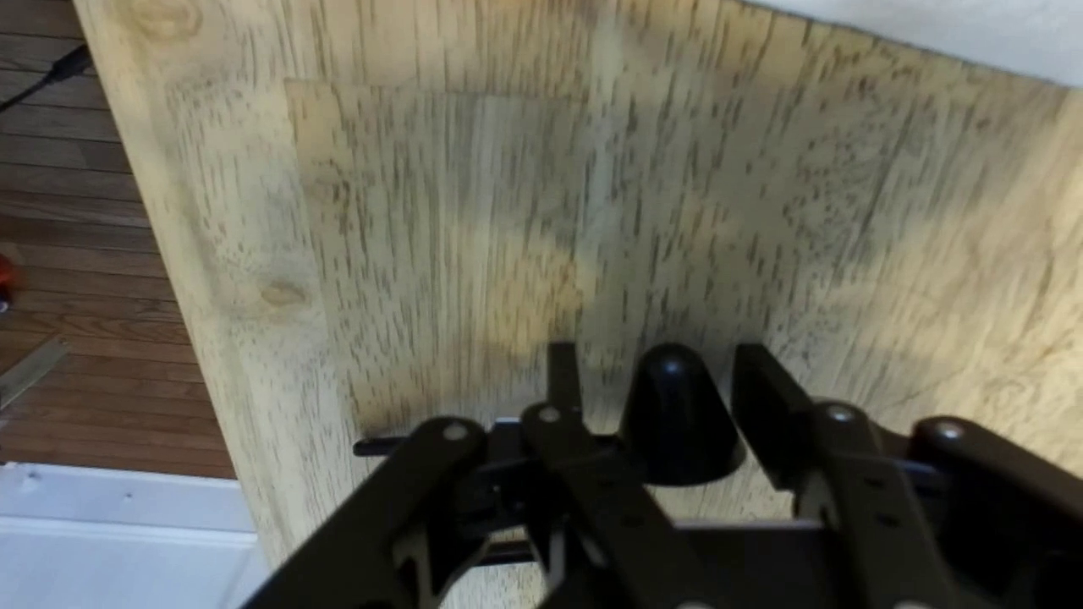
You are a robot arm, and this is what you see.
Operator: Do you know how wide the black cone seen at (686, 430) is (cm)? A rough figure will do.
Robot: 3
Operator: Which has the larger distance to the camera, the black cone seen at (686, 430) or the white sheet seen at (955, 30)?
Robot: black cone
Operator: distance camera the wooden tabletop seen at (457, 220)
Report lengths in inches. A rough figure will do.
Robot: 6
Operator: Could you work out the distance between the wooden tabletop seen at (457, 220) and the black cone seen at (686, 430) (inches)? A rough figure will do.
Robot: 3
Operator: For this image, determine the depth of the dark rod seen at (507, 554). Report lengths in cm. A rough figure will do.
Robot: 22
